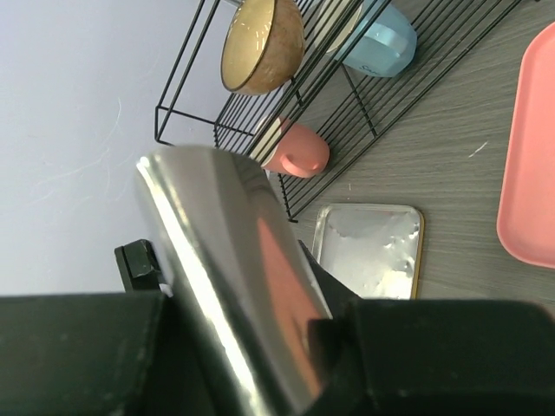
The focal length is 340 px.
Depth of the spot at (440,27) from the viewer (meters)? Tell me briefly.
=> The spot at (440,27) sits 0.410 m from the camera.
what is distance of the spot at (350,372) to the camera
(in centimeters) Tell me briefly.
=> From the lens, the spot at (350,372) is about 3.8 cm away.
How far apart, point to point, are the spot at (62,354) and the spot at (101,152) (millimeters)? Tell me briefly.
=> The distance of the spot at (62,354) from the spot at (101,152) is about 657 mm.
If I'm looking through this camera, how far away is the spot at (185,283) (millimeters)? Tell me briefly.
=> From the lens, the spot at (185,283) is about 66 mm away.
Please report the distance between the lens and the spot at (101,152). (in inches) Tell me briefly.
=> The depth of the spot at (101,152) is 23.8 in.
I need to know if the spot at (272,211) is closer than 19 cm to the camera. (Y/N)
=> Y
